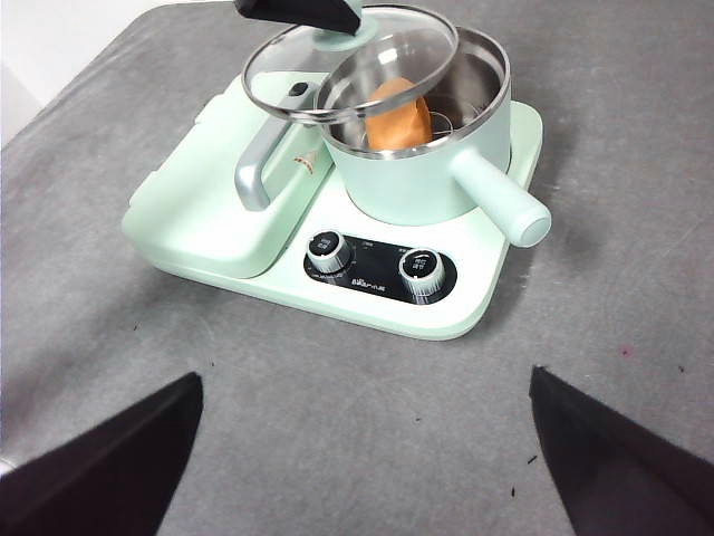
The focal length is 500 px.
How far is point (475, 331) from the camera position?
16.47 inches

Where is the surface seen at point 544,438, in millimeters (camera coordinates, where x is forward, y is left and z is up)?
(113, -40, -38)

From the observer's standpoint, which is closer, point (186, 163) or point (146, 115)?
point (186, 163)

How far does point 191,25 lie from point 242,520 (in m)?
0.84

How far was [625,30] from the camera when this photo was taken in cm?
58.8

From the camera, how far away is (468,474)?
356 mm

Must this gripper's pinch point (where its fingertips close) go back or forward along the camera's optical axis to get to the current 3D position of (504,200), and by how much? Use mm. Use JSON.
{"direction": "forward", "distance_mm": 211}

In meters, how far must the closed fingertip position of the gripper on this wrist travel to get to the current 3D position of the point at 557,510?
0.27

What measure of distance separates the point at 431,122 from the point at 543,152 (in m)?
0.15

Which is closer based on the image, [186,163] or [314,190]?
[314,190]

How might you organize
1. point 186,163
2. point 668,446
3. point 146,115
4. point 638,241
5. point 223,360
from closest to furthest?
point 668,446 → point 638,241 → point 223,360 → point 186,163 → point 146,115

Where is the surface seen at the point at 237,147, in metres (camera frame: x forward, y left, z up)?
(0.503, 0.129, 0.118)

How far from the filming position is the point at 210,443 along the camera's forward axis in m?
0.42

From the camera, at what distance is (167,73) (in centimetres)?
81.8

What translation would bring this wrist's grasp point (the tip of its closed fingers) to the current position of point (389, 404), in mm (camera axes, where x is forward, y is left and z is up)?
(277, -18, -80)

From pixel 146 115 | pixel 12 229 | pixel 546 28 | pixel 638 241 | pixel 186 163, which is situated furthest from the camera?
pixel 146 115

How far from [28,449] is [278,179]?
1.116 feet

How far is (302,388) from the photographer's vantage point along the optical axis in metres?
0.43

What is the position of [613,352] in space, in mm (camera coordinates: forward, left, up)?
(380, -185, -64)

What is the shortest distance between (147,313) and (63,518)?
48.6 cm

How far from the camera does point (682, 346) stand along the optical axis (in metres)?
0.37

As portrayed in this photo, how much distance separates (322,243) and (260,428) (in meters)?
0.16

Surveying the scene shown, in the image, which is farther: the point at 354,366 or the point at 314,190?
the point at 314,190

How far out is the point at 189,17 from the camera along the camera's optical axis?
926mm

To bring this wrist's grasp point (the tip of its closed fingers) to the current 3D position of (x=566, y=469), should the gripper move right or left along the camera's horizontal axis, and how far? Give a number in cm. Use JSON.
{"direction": "right", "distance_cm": 4.0}

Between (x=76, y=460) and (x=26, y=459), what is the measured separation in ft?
1.58

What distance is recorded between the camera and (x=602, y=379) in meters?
0.37
